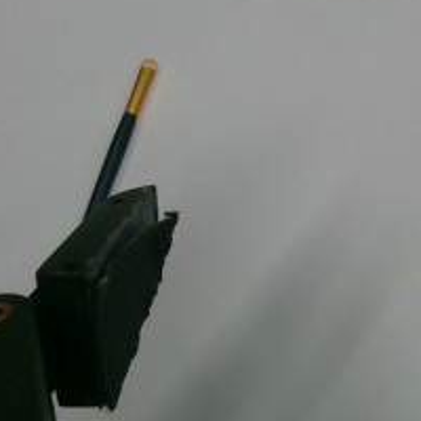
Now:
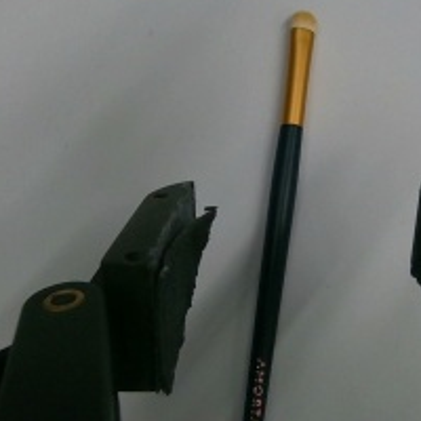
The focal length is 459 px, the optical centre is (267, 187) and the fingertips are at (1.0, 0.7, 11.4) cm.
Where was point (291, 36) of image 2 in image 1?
[139, 71]
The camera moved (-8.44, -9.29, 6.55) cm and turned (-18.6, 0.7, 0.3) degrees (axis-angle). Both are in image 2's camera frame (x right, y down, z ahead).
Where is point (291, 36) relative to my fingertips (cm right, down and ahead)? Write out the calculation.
Same point in image 1: (139, 71)
Lens distortion: small
Corrected for the turn = (139, 71) rotated by (18.6, -0.7, -0.3) degrees = (112, -109)
Shift in x = 112 − 291 = -179 px
Pixels from centre = 112 − 267 = -155 px
Depth = (focal length × move right − pixels from centre × move ahead) ÷ shift = (459 × (-8.44) − (-155) × 6.55) ÷ (-179) = (-3873.96 − (-1015.25)) ÷ (-179) = -2858.71 ÷ (-179) = 16.0 cm
Right of the camera = (x − centre x) × depth ÷ focal length = (291 − 267) × 16.0 ÷ 459 = 0.8 cm
Down from the camera = (y − centre y) × depth ÷ focal length = (36 − 187) × 16.0 ÷ 459 = -5.3 cm
Offset = (right, down, depth) − fingertips = (0.8, -5.3, 16.0) − (1.0, 0.7, 11.4) = (-0.2, -6.0, 4.6) cm
Between the fingers? no
